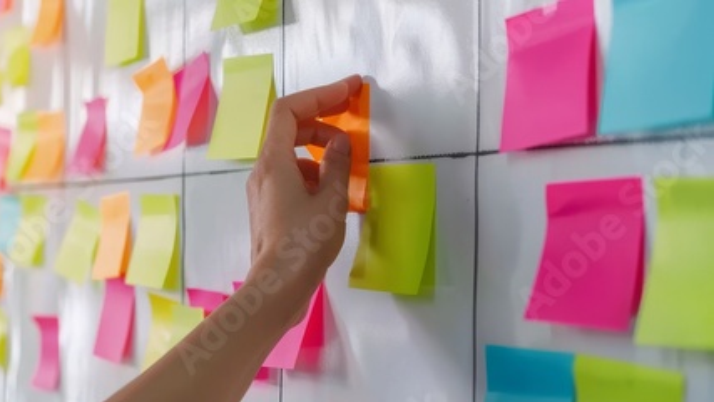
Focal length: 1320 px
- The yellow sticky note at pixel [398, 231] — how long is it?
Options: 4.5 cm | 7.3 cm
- 7.3 cm
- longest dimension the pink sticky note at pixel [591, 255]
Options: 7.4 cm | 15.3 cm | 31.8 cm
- 7.4 cm
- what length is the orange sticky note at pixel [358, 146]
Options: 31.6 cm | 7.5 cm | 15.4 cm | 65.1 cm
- 7.5 cm
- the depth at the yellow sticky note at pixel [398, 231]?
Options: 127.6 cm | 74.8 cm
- 74.8 cm
